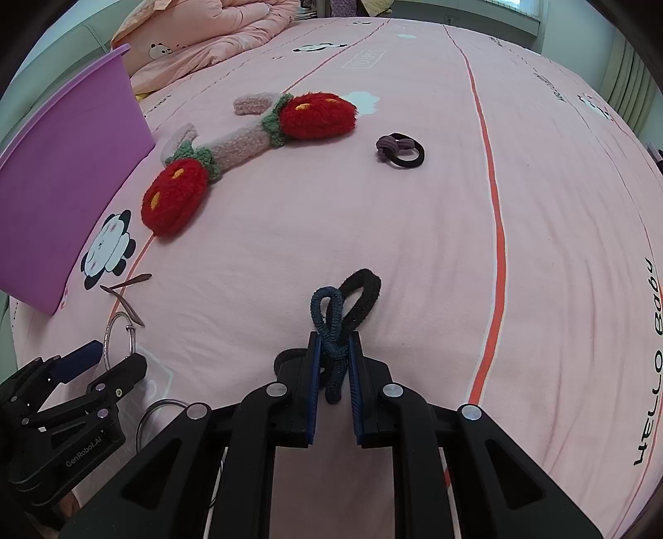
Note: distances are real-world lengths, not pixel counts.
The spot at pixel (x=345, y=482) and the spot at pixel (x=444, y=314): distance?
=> Around 9.7 centimeters
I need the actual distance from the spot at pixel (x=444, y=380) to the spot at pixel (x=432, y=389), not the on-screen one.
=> Around 0.7 centimeters
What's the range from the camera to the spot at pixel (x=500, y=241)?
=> Around 13.5 centimeters
